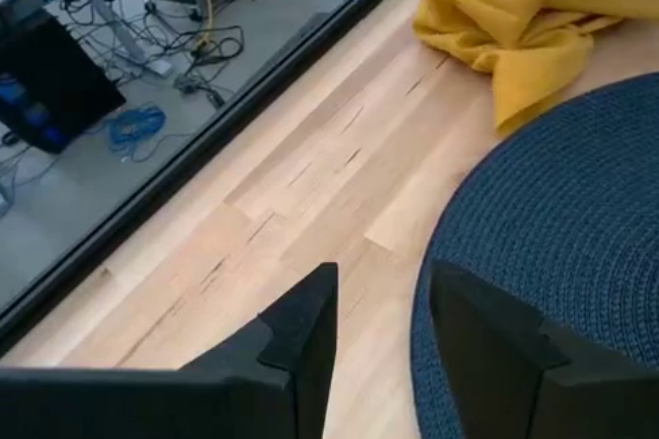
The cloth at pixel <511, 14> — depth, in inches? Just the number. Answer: 13.1
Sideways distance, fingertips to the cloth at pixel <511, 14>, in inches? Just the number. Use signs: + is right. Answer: +4.5
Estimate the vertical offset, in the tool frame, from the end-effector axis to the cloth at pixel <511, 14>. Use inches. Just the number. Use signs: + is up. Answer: +3.2
